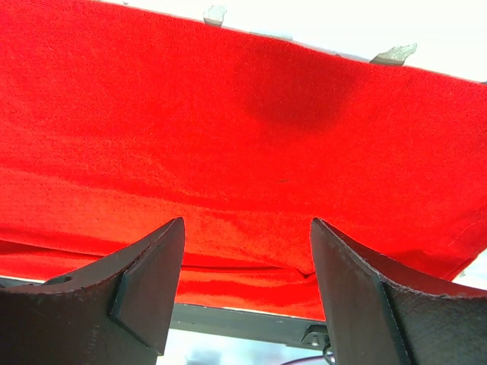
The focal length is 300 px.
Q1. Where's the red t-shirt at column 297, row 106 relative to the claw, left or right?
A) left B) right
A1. B

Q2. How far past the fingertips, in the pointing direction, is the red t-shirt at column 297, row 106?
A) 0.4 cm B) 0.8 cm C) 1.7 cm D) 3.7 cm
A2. D

